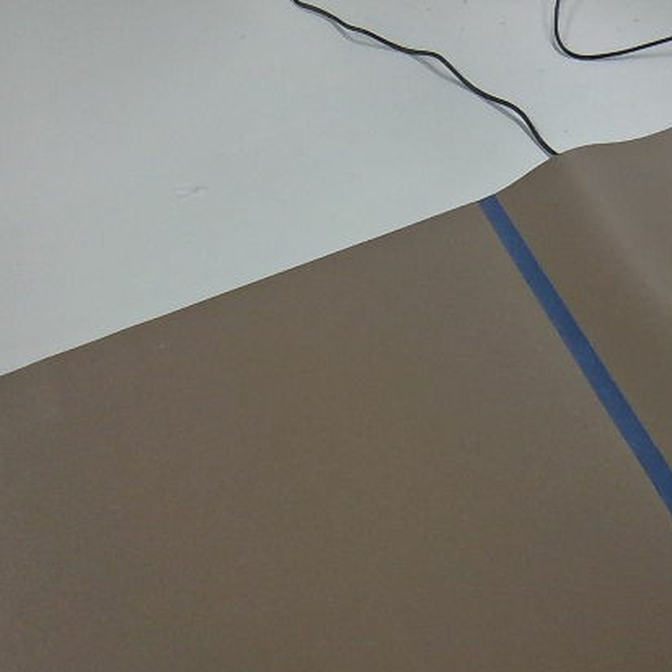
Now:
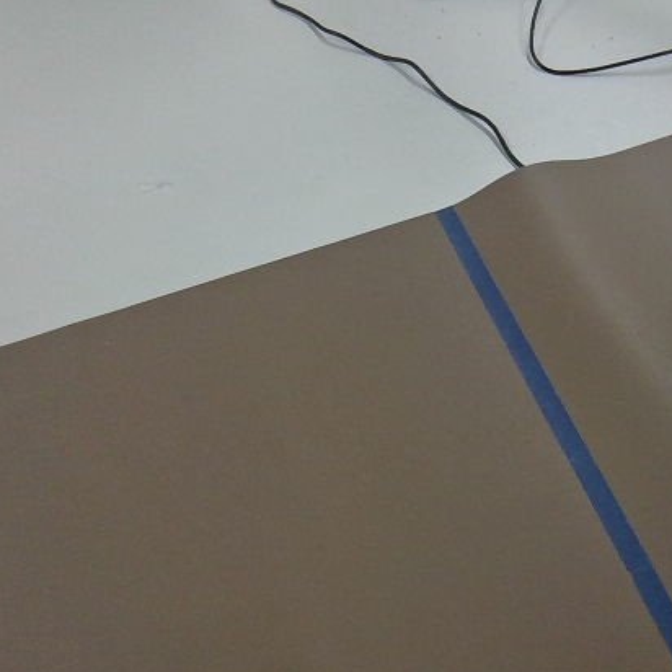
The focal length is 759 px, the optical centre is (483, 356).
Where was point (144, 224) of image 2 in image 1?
[182, 229]
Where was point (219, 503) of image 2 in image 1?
[282, 500]
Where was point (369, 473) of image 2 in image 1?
[429, 466]
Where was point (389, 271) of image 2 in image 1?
[435, 263]
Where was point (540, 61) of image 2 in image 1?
[566, 47]
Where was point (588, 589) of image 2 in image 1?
[657, 573]
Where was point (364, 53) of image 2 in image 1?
[389, 48]
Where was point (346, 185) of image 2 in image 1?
[379, 180]
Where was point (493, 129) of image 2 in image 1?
[523, 118]
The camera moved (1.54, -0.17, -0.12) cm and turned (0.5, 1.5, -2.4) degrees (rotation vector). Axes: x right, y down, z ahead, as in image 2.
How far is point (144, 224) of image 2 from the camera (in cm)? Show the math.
Same point in image 1: (182, 229)
Lens distortion: small
With the camera's turn undone = (182, 229) rotated by (-0.5, -1.5, 2.4) degrees = (165, 221)
Disparity in x = 165 - 144 = 21 px
Pixels from centre = 165 - 483 = -318 px
Depth = (focal length * move right - pixels from centre * move ahead) / disparity = (759 * 1.54 - (-318) * (-0.12)) / 21 = (1168.86 - 38.16) / 21 = 1130.7 / 21 = 53.8 cm
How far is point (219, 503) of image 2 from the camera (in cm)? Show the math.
Same point in image 1: (282, 500)
Lens distortion: small
With the camera's turn undone = (282, 500) rotated by (-0.5, -1.5, 2.4) degrees = (254, 499)
Disparity in x = 254 - 219 = 35 px
Pixels from centre = 254 - 483 = -229 px
Depth = (focal length * move right - pixels from centre * move ahead) / disparity = (759 * 1.54 - (-229) * (-0.12)) / 35 = (1168.86 - 27.48) / 35 = 1141.38 / 35 = 32.6 cm
